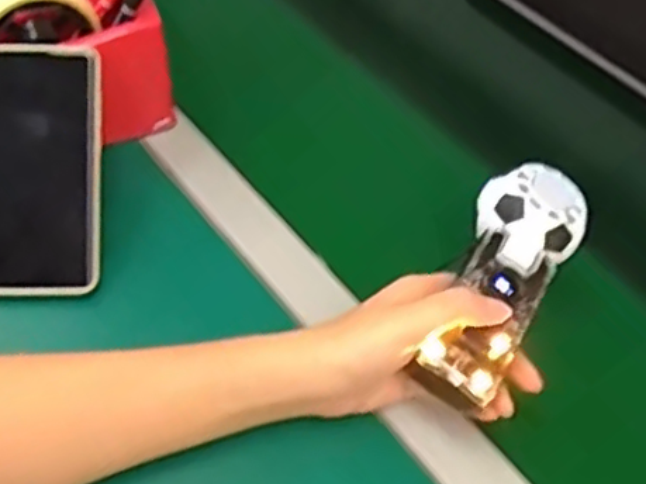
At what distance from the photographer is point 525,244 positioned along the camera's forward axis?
494 millimetres

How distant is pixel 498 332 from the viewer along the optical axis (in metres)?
0.455

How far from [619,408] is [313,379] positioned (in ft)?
0.908

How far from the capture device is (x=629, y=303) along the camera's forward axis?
0.613 meters

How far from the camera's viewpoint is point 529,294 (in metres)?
0.473

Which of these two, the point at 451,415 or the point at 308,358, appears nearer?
the point at 308,358

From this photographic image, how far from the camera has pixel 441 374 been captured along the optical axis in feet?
1.438

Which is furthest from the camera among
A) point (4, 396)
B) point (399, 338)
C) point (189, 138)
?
point (189, 138)

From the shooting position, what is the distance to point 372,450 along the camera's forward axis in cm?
46.3

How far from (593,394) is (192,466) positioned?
0.311 metres

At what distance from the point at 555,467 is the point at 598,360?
8.2 centimetres

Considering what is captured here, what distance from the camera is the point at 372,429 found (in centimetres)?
46.8

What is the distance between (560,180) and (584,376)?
16.7 centimetres

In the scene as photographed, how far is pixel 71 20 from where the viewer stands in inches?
21.48

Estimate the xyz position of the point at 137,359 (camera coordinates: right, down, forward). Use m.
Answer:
(-0.097, 0.061, 0.416)

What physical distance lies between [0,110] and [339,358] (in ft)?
0.891

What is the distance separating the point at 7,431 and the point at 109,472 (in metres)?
0.061

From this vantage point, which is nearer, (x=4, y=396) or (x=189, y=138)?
(x=4, y=396)

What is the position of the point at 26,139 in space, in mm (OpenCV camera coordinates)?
(-193, -66, 508)

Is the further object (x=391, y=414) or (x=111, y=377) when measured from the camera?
(x=391, y=414)

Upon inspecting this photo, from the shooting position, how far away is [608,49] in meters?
0.848

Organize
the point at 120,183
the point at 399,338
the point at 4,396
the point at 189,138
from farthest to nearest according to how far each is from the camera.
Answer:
the point at 189,138 > the point at 120,183 > the point at 399,338 > the point at 4,396

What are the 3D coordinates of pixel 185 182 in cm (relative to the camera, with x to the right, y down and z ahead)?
(-10.3, -4.4, 59.5)
